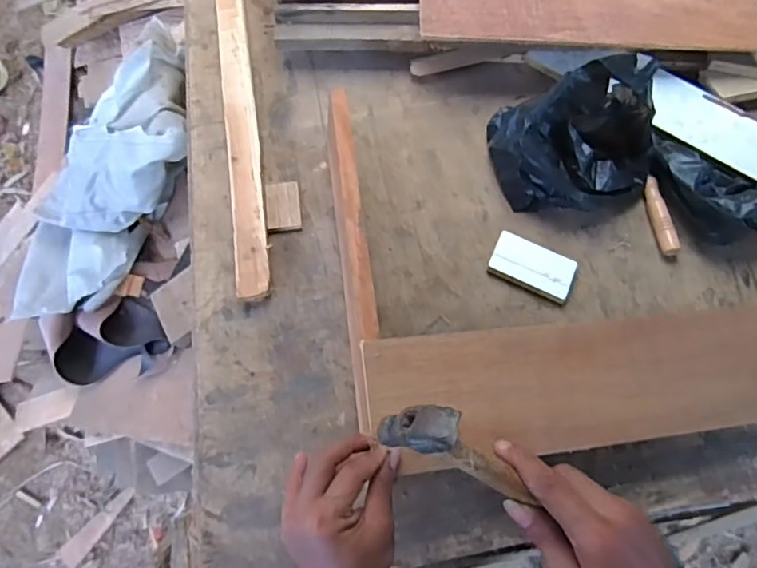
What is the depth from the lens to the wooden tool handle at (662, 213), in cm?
72.0
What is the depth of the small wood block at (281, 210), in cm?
70.4
